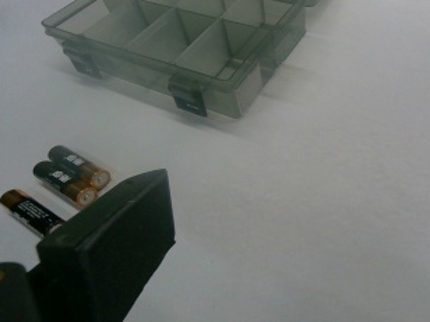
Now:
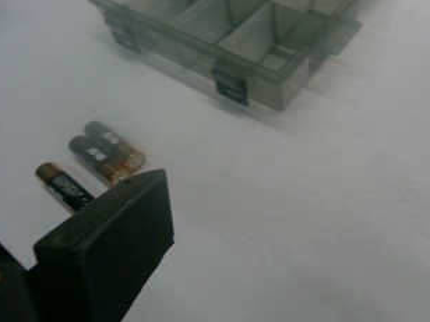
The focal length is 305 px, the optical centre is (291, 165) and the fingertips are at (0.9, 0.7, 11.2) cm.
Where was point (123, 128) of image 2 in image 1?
[86, 150]
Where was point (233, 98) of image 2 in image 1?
[193, 111]
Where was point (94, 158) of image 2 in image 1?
[58, 180]
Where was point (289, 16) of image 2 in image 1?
[241, 30]
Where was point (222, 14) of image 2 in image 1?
[178, 35]
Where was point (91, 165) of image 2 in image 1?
[56, 187]
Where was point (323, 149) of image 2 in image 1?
[281, 150]
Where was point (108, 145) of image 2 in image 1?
[72, 167]
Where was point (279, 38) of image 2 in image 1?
[234, 52]
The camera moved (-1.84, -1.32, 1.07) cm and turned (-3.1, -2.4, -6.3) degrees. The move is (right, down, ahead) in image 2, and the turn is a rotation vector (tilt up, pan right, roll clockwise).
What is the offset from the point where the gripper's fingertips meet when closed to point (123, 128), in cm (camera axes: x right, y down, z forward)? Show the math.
Same point in image 1: (86, 150)
Lens distortion: small
Corrected for the turn = (86, 150) rotated by (3.1, 2.4, 6.3) degrees = (107, 113)
Disparity in x = 107 − 123 = -16 px
Pixels from centre = 107 − 291 = -184 px
Depth = (focal length × move right − pixels from centre × move ahead) / disparity = (305 × (-1.84) − (-184) × 1.07) / (-16) = (-561.2 − (-196.88)) / (-16) = -364.32 / (-16) = 22.8 cm
Right of the camera = (x − centre x) × depth / focal length = (123 − 291) × 22.8 / 305 = -12.6 cm
Down from the camera = (y − centre y) × depth / focal length = (128 − 165) × 22.8 / 305 = -2.8 cm
Offset = (right, down, depth) − fingertips = (-12.6, -2.8, 22.8) − (0.9, 0.7, 11.2) = (-13.5, -3.5, 11.6) cm
If I closed now, would that point be between the fingertips? no
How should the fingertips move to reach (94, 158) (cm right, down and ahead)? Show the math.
Same point in image 1: (58, 180)
Lens distortion: small
Corrected for the turn = (58, 180) rotated by (3.1, 2.4, 6.3) degrees = (78, 139)
Disparity in y = 139 − 158 = -19 px
Pixels from centre = 139 − 165 = -26 px
Depth = (focal length × move down − pixels from centre × move ahead) / disparity = (305 × (-1.32) − (-26) × 1.07) / (-19) = (-402.6 − (-27.82)) / (-19) = -374.78 / (-19) = 19.7 cm
Right of the camera ≈ -12.9 cm
Down from the camera ≈ -0.5 cm
Offset = (right, down, depth) − fingertips = (-12.9, -0.5, 19.7) − (0.9, 0.7, 11.2) = (-13.8, -1.2, 8.5) cm
If I closed now, would that point be between the fingertips? no
